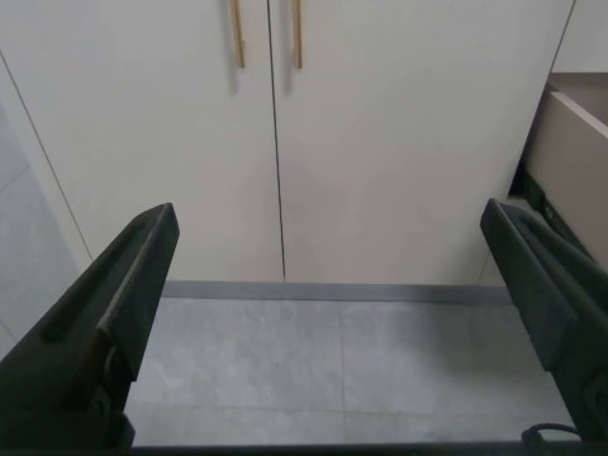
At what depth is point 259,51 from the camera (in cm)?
60.0

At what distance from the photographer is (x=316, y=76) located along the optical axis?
2.034ft

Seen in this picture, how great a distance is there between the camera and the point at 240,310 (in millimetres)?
993

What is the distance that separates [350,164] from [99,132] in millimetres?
425

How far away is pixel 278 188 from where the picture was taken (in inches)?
29.61

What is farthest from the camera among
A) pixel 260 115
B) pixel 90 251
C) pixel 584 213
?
pixel 90 251

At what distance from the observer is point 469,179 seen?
723 millimetres

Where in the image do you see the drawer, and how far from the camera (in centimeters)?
[607,165], 51.5 centimeters

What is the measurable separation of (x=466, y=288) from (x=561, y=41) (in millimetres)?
568

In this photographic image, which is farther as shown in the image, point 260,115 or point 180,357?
point 180,357

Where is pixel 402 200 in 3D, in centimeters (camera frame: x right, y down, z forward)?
(17.7, -5.0, 75.8)

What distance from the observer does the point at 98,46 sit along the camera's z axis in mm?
602

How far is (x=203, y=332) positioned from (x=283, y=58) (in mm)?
625

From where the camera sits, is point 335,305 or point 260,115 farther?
point 335,305

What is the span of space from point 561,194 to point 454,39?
27.6 cm

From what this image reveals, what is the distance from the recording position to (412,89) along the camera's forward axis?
2.060 ft

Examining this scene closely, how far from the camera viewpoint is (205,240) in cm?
83.5

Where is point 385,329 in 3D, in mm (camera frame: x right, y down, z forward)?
(185, 232, 945)
